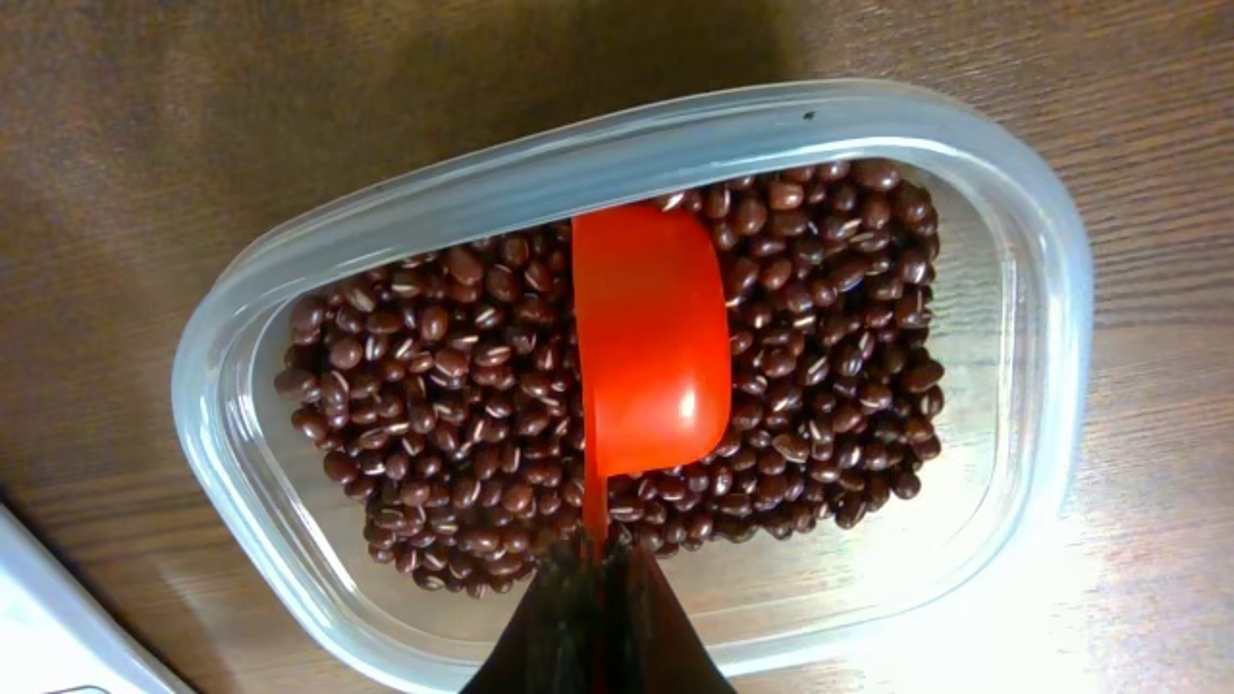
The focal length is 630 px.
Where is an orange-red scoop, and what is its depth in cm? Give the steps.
Pixel: (648, 290)
Opposite edges: (584, 374), (730, 367)
Size in the image = √((730 - 584)² + (374 - 367)²) = 146 px
Physical size ≈ 2.8 cm
Depth = focal length × physical size / size in the image = 630 × 2.8 / 146 = 12.1 cm
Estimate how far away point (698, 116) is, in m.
0.091
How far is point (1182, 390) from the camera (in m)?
0.193
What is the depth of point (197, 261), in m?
0.176
